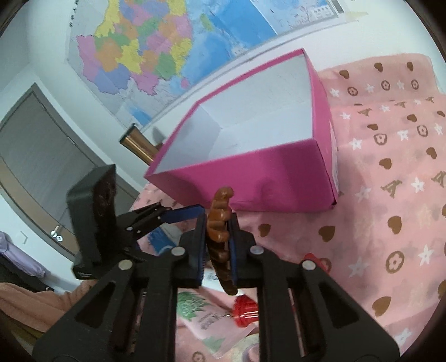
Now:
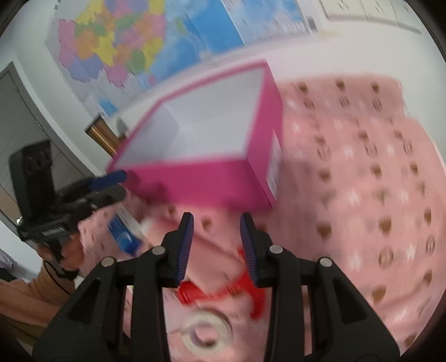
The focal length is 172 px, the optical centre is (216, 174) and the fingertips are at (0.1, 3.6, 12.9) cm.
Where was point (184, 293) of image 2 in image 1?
[243, 314]
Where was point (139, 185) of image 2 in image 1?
[183, 190]
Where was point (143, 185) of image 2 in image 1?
[187, 189]
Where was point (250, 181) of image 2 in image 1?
[317, 170]
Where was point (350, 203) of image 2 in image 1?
[414, 190]
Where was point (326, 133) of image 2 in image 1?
[376, 118]
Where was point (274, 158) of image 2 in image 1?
[333, 148]
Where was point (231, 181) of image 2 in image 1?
[294, 172]
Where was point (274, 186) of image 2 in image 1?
[336, 179]
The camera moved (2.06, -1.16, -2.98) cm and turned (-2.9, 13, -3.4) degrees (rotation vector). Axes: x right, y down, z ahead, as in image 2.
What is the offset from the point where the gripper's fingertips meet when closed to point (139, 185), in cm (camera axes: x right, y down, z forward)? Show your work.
Match in image 1: (183, 190)
Lens distortion: small
Corrected for the turn = (183, 190) rotated by (2.9, -13, 3.4) degrees = (139, 179)
Disparity in y = 179 - 185 = -6 px, too small to triangulate
Estimated depth ~ 27.7 cm
Right of the camera ~ -13.3 cm
Down from the camera ~ 1.9 cm
From the fingertips = (right, down, depth) - fingertips = (-13.3, 1.9, 27.7) - (0.1, 3.6, 12.9) = (-13.4, -1.7, 14.8) cm
Between the fingers? no
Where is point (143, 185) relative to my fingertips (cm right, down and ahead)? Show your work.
Match in image 1: (187, 189)
Lens distortion: small
Corrected for the turn = (187, 189) rotated by (2.9, -13, 3.4) degrees = (144, 178)
Disparity in y = 178 - 185 = -7 px, too small to triangulate
Estimated depth ~ 26.7 cm
Right of the camera ~ -12.0 cm
Down from the camera ~ 1.8 cm
From the fingertips = (right, down, depth) - fingertips = (-12.0, 1.8, 26.7) - (0.1, 3.6, 12.9) = (-12.1, -1.8, 13.8) cm
Between the fingers? no
